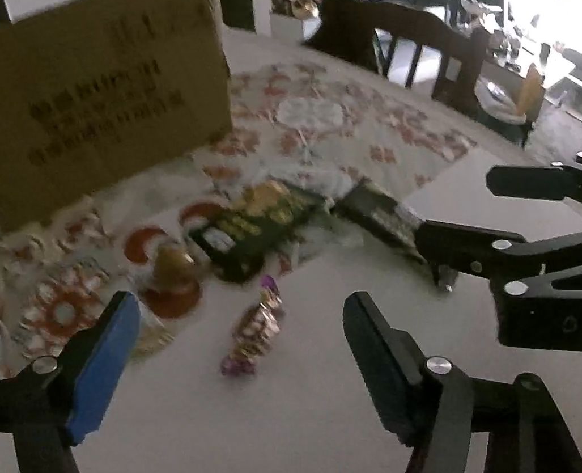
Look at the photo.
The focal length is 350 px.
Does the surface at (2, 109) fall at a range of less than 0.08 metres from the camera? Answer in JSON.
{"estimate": false}
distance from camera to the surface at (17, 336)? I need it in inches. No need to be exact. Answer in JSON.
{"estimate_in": 6}
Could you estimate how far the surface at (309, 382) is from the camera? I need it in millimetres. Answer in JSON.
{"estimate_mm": 162}
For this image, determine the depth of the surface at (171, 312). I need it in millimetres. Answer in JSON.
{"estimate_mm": 186}
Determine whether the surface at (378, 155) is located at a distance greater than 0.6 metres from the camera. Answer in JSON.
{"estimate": false}
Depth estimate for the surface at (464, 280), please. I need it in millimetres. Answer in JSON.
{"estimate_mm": 202}
